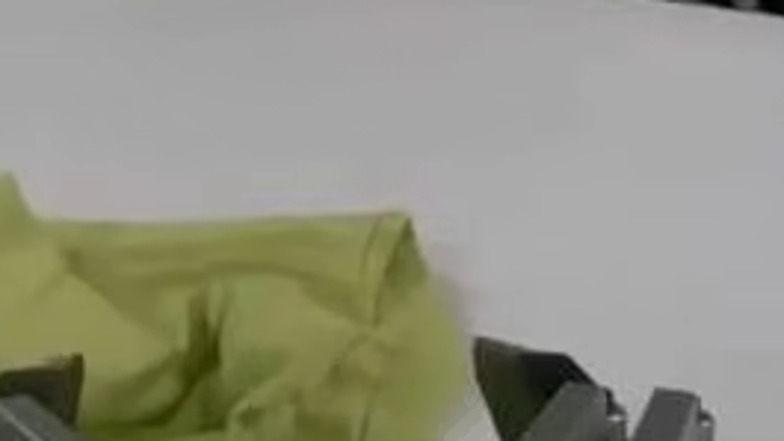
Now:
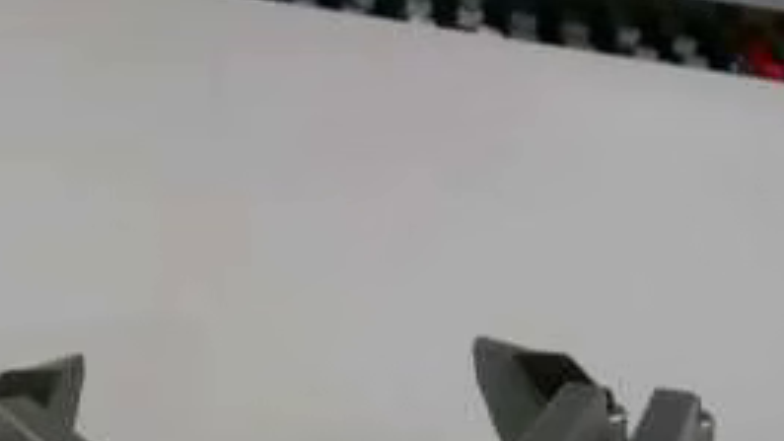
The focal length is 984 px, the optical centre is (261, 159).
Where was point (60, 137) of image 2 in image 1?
[128, 90]
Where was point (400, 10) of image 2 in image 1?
out of view
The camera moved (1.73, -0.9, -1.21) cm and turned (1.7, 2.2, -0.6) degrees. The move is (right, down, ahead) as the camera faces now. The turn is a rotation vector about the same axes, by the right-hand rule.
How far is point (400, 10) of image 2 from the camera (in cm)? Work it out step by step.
Same point in image 1: out of view, so can't triangulate
Estimated depth ≈ 125.7 cm
